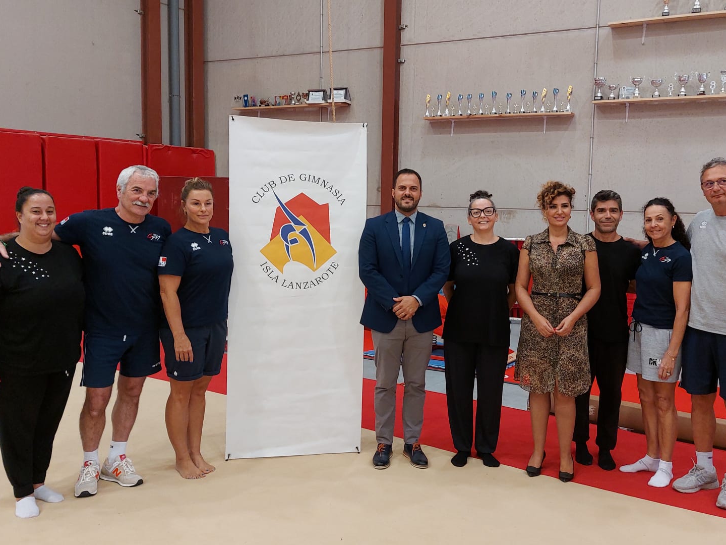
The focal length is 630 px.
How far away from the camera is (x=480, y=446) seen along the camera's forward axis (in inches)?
132

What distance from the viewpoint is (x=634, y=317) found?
123 inches

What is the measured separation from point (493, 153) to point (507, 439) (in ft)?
15.7

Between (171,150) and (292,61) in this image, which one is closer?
(171,150)

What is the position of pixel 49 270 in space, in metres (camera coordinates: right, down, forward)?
(-1.29, -0.01, 2.69)

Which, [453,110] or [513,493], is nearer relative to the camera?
[513,493]

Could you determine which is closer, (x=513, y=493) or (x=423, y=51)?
(x=513, y=493)

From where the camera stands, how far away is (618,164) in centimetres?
692

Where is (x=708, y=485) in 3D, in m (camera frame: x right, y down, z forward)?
(1.68, 1.04, 2.95)

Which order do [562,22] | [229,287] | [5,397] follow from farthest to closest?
[562,22] > [229,287] > [5,397]

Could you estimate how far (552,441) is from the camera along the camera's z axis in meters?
3.64

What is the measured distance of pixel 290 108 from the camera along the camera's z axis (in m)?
8.96

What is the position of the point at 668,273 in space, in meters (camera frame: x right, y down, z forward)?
(1.47, 0.01, 2.93)

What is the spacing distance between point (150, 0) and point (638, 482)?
8975mm

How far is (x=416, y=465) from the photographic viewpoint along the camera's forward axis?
131 inches

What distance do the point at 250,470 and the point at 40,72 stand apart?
23.3ft

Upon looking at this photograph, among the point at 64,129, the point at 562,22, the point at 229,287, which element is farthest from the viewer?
the point at 64,129

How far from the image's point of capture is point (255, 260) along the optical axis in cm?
336

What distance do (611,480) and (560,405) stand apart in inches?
18.1

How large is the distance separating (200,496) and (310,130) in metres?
1.92

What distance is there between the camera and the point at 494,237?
3.30 metres

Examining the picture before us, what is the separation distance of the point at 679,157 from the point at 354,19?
4.59 metres

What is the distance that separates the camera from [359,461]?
11.2ft
